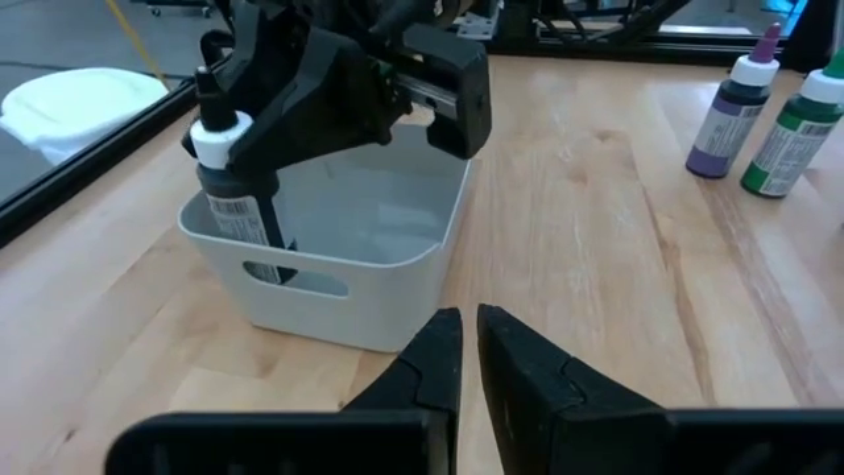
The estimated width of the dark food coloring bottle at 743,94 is 3.4cm.
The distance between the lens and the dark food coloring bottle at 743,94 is 32.4cm.
